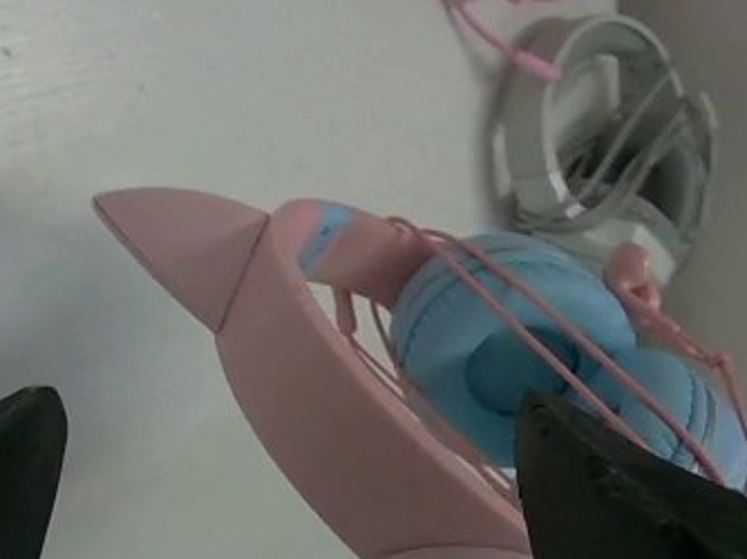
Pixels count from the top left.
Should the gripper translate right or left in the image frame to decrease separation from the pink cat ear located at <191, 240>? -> left
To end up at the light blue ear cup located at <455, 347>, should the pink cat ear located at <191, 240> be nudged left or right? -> right
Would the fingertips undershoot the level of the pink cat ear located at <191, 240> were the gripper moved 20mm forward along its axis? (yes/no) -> Yes
